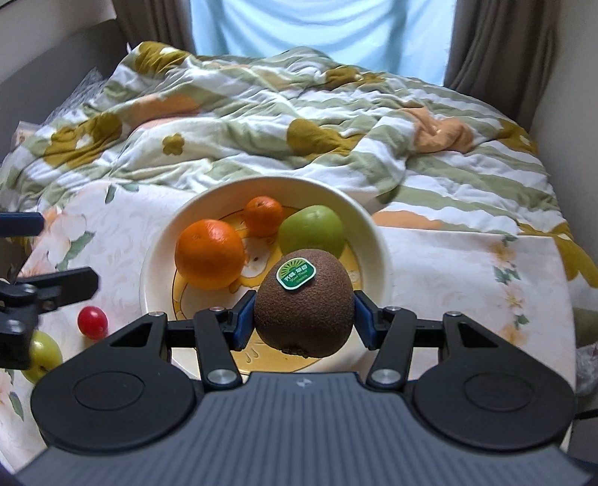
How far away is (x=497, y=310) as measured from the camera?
198mm

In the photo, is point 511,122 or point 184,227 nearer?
point 184,227

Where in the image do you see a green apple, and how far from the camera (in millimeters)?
(312, 231), 199 millimeters

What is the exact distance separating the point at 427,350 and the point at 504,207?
0.503 meters

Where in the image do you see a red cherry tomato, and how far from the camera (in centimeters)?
(92,321), 17.6 centimeters

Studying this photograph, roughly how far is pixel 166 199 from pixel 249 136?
1.228 feet

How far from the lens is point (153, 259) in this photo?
20.3cm

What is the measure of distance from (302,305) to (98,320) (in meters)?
0.192

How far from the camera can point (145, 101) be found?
0.692m

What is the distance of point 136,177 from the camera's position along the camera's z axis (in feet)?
1.943

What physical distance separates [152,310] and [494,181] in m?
0.711

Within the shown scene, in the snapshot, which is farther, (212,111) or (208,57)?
(208,57)

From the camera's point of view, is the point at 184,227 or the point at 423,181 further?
the point at 423,181

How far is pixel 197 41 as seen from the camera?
1.141 metres

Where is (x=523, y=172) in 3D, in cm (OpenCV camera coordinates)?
(59.0, -15.2, 55.8)

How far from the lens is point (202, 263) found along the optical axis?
0.188 meters

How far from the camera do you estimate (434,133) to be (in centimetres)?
63.7

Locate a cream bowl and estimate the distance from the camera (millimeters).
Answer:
(378, 257), 204 millimeters

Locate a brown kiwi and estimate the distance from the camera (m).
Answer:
(305,303), 0.110 m

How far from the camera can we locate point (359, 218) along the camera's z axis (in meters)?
0.225

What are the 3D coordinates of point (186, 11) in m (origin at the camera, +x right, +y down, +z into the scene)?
(-0.555, -1.046, 0.939)

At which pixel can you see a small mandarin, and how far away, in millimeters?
(263,216), 231 millimeters
